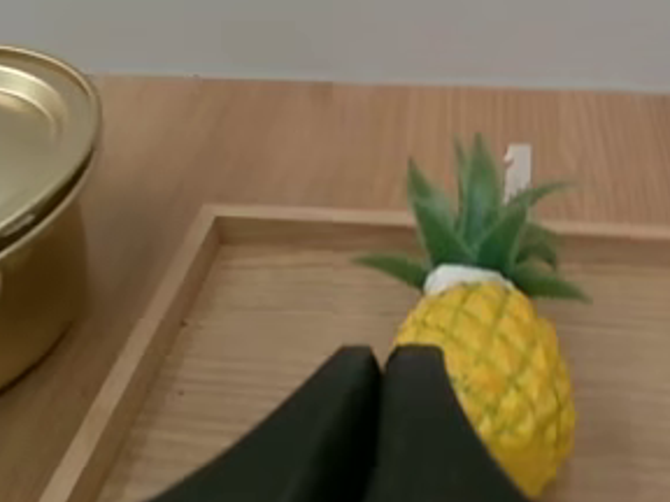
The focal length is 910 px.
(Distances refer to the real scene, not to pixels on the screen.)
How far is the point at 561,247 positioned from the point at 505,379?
0.126m

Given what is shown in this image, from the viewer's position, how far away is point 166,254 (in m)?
0.407

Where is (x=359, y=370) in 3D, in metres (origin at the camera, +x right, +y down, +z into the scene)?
(0.003, 0.014, 0.109)

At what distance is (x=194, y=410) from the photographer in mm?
325

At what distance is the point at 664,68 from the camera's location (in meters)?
0.467

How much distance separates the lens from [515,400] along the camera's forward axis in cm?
24.3

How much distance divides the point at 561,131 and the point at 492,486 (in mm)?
395

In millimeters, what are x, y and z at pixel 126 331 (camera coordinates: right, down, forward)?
(-79, 30, 373)

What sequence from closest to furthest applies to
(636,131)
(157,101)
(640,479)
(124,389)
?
(640,479)
(124,389)
(636,131)
(157,101)

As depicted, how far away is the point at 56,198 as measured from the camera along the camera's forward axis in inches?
12.69

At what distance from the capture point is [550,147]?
0.443 m

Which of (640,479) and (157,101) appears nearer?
(640,479)

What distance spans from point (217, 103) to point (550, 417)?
0.314 metres

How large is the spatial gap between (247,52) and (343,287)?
0.661 ft

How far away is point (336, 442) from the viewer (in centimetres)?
9.1

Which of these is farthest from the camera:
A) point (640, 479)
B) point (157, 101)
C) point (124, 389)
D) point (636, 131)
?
point (157, 101)

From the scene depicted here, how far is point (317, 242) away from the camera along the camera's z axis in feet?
1.254

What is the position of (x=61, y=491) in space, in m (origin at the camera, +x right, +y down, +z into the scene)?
(-0.077, 0.068, 0.286)

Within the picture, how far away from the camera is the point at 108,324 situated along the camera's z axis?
1.235 feet

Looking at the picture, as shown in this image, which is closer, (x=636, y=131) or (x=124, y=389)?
(x=124, y=389)

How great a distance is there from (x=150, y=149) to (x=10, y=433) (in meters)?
0.176

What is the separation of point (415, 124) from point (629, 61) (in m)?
0.123
